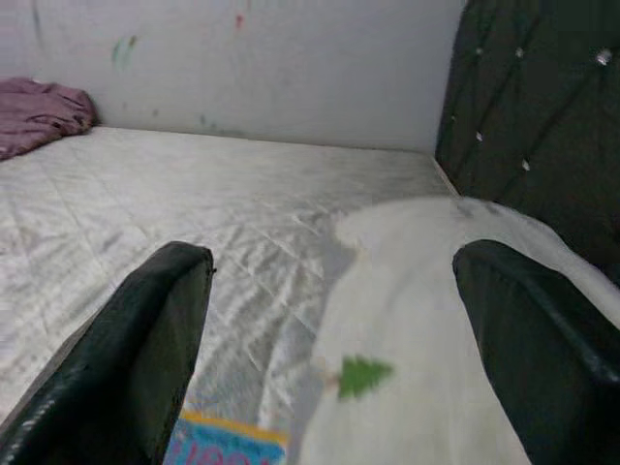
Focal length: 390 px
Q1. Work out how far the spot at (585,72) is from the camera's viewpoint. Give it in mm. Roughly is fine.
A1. Depth: 531 mm.

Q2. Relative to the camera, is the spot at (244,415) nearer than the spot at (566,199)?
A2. Yes

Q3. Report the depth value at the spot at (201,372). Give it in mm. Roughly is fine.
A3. The spot at (201,372) sits about 465 mm away.

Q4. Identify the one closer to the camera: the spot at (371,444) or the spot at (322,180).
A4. The closer one is the spot at (371,444).

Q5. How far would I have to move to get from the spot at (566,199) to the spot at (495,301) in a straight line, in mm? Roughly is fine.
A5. roughly 557 mm

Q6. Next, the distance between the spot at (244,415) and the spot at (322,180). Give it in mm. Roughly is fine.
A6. About 732 mm apart.

